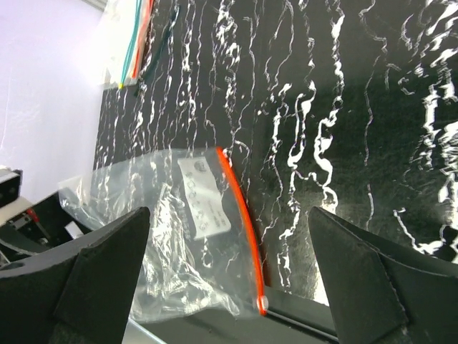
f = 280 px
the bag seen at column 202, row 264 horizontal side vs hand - Left.
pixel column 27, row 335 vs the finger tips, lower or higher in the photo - Lower.
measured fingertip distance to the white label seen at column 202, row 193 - 0.335 metres.
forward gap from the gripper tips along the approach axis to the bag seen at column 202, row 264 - 0.102 metres.
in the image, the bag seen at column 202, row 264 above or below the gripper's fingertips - Below.
